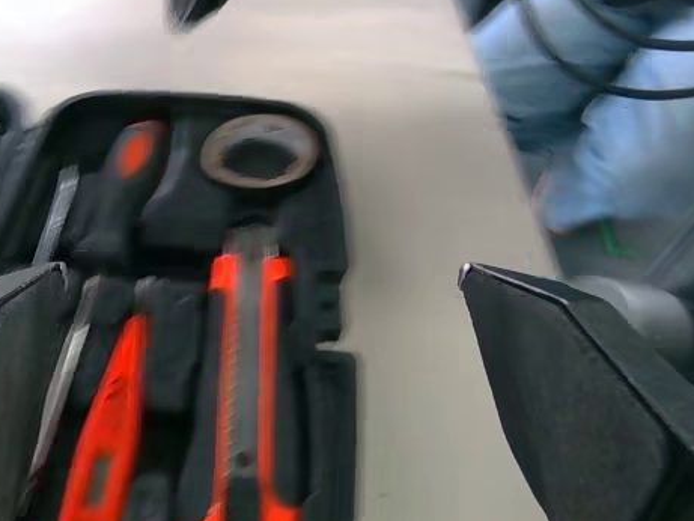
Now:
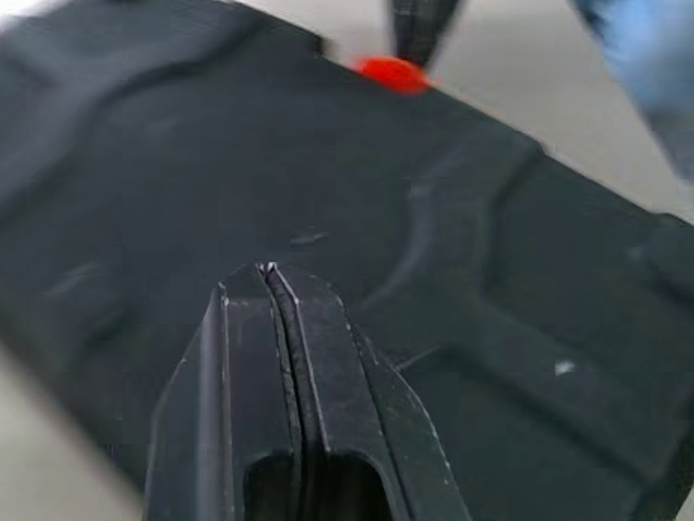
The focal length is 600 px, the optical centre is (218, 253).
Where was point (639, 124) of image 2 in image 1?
[521, 212]
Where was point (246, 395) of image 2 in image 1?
on the gripper
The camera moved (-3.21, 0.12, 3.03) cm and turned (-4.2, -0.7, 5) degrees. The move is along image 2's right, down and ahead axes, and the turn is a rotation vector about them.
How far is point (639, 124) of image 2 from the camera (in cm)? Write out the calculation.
Match in image 1: (521, 212)
Lens distortion: small
With the camera's turn undone = (521, 212) rotated by (4.2, 0.7, -5) degrees = (526, 140)
Shift in x = 526 - 639 = -113 px
Pixels from centre = 526 - 218 = 308 px
Depth = (focal length * move right - pixels from centre * move ahead) / shift = (600 * (-3.21) - 308 * 3.03) / (-113) = (-1926 - 933.24) / (-113) = -2859.24 / (-113) = 25.3 cm
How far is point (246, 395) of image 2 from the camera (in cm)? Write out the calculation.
Match in image 1: it moves with the camera, so can't triangulate
Estimated depth ≈ 6.1 cm
